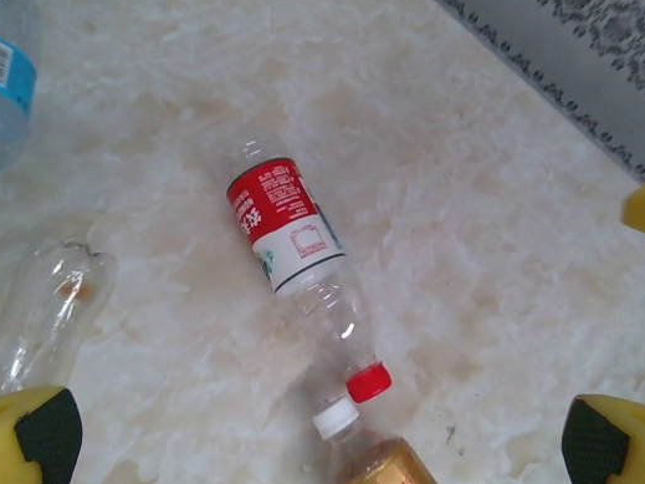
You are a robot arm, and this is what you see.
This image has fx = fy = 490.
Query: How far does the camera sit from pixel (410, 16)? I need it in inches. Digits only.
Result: 22.9
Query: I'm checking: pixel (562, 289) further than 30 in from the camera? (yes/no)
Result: No.
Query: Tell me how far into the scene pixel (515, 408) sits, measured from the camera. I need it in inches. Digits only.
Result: 16.4
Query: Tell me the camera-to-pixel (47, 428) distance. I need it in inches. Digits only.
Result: 3.3
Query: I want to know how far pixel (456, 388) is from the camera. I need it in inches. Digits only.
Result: 16.1
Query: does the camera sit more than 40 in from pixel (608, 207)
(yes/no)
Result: No.
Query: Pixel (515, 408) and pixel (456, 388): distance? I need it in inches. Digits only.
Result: 2.2
